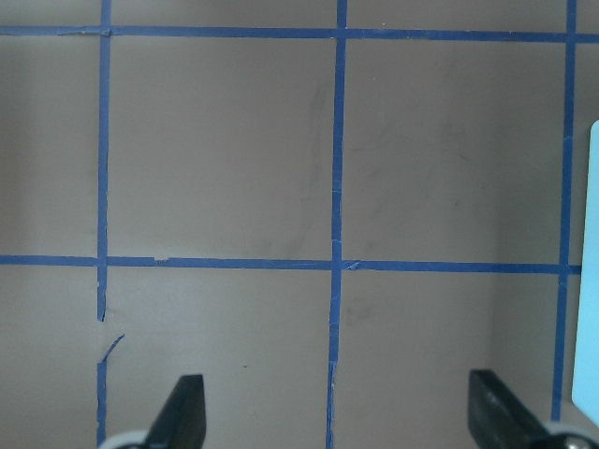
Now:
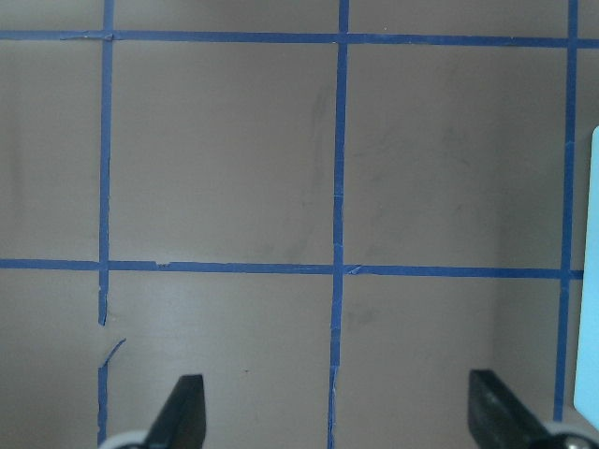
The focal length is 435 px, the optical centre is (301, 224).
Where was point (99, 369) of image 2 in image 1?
[98, 365]
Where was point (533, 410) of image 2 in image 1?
[532, 405]
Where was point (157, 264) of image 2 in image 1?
[156, 259]
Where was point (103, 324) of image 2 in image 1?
[102, 319]
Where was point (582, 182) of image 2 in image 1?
[581, 178]
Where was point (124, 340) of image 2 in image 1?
[123, 335]
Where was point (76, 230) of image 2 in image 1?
[74, 226]
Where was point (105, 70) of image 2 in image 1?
[103, 66]
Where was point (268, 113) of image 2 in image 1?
[266, 109]
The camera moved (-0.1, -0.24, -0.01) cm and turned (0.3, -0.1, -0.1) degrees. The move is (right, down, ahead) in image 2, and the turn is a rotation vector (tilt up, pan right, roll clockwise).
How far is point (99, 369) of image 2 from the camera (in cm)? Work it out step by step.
Match in image 1: (98, 365)
Lens distortion: small
Corrected for the turn = (98, 365) rotated by (-0.3, 0.1, 0.1) degrees = (98, 367)
Disparity in y = 367 - 369 = -2 px, too small to triangulate
Depth ~ 46.2 cm
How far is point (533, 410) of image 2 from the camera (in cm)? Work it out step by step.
Match in image 1: (532, 405)
Lens distortion: small
Corrected for the turn = (532, 405) rotated by (-0.3, 0.1, 0.1) degrees = (533, 408)
Disparity in y = 408 - 410 = -2 px, too small to triangulate
Depth ~ 46.0 cm
